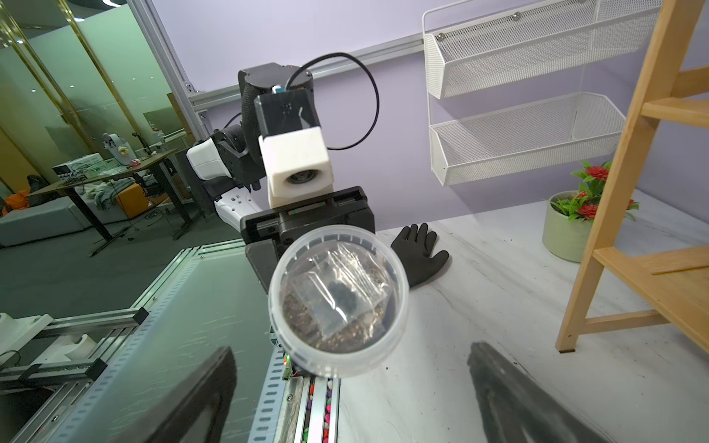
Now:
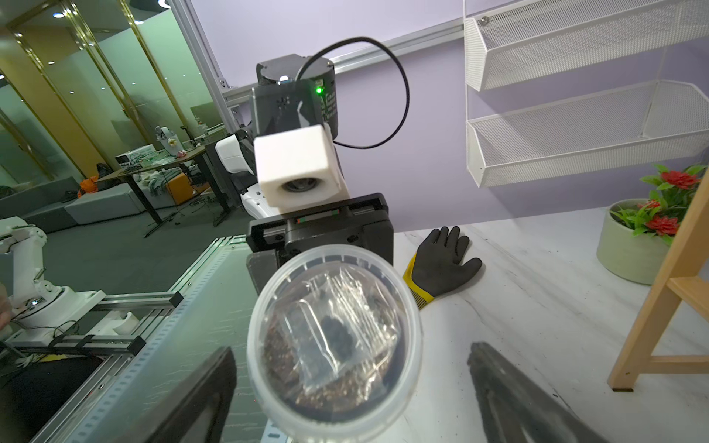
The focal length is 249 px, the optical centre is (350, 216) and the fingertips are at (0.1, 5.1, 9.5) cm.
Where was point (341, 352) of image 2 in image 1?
[347, 305]
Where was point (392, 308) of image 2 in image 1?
[383, 271]
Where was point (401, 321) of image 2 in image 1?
[391, 281]
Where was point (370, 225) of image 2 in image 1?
[354, 212]
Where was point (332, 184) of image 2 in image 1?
[329, 175]
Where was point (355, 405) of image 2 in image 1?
[362, 343]
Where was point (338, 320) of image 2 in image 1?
[342, 283]
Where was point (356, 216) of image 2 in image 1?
[340, 206]
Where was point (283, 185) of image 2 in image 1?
[290, 176]
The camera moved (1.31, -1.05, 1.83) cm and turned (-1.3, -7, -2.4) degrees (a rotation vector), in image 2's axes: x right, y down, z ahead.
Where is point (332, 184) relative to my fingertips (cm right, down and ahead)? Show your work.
Same point in image 1: (329, 175)
Lens distortion: small
Corrected for the turn = (329, 175) rotated by (1.3, 7, 2.4) degrees = (361, 169)
Parallax in x = 361 - 332 = 29 px
Pixels from centre = 361 - 350 = 11 px
Depth = (focal length · move right - pixels from centre · move ahead) / parallax = (249 · 1.31 - 11 · 1.83) / 29 = (326.19 - 20.13) / 29 = 306.06 / 29 = 10.6 cm
Right of the camera = (x - centre x) · depth / focal length = (332 - 350) · 10.6 / 249 = -0.8 cm
Down from the camera = (y - centre y) · depth / focal length = (184 - 216) · 10.6 / 249 = -1.4 cm
Offset = (right, down, depth) - fingertips = (-0.8, -1.4, 10.6) - (0.1, 5.1, 9.5) = (-0.9, -6.5, 1.1) cm
Between the fingers? no
